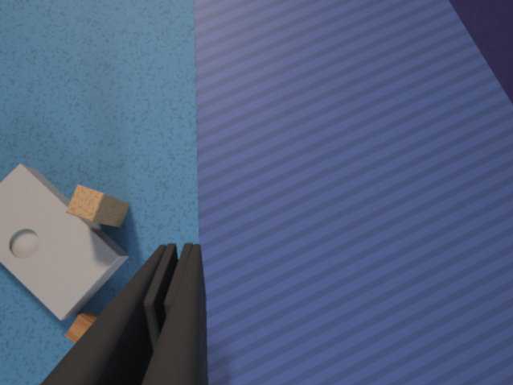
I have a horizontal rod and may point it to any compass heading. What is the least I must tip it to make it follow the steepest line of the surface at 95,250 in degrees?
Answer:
0
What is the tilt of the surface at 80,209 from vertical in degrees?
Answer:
90
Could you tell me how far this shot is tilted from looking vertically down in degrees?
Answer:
9
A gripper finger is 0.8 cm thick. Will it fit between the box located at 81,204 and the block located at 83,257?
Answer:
no
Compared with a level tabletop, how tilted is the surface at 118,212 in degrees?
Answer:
90
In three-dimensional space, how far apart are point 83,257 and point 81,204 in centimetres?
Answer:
4.7
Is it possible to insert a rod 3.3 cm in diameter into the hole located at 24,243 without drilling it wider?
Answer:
no
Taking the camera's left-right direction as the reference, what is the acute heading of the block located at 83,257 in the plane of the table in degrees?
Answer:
41
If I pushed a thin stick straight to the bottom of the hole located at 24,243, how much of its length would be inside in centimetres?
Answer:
0.3
